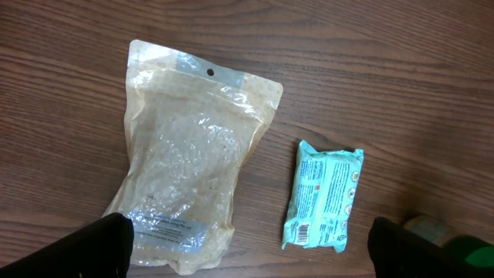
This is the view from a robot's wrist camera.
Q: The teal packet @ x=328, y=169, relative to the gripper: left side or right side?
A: Right
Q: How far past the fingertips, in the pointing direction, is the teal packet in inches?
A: 6.4 inches
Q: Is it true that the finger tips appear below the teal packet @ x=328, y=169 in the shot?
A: Yes
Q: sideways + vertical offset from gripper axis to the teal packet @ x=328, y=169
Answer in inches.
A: Right: 3.5 inches / down: 3.1 inches
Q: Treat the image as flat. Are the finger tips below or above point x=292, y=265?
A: Above
